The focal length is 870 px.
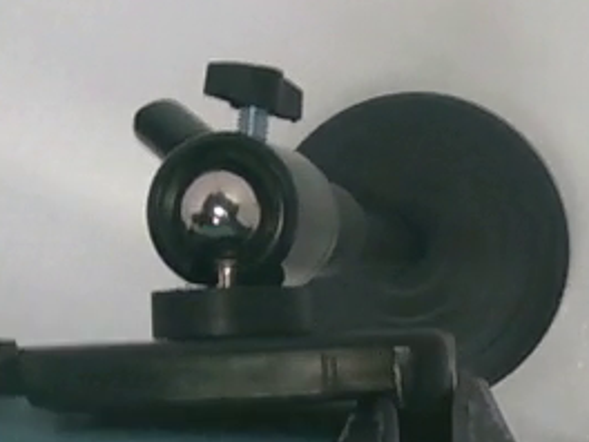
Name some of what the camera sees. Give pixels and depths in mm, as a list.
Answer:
- ball joint [230,206]: 146 mm
- clamp bracket [146,376]: 140 mm

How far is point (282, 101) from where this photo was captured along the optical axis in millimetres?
163

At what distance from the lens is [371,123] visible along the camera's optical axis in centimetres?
31.3

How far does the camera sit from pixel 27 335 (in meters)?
0.361

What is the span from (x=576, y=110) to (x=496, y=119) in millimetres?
30

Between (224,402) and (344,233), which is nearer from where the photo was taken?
(224,402)

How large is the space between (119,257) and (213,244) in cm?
21.3

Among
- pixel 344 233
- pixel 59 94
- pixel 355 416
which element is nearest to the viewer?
pixel 355 416

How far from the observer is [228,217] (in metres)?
0.146

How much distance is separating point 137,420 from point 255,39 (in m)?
0.226

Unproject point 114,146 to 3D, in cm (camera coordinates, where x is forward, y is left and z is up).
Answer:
(35.8, 6.8, 2.8)

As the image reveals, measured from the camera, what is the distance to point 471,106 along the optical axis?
0.308 meters

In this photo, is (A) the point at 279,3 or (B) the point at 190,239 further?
(A) the point at 279,3

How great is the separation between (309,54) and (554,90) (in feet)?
0.305

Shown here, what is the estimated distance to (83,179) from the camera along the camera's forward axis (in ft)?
1.183

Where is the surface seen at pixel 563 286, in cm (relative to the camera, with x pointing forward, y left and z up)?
(29.3, -9.3, -2.3)

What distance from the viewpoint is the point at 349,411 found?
0.443ft

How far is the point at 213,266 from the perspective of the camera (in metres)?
0.146
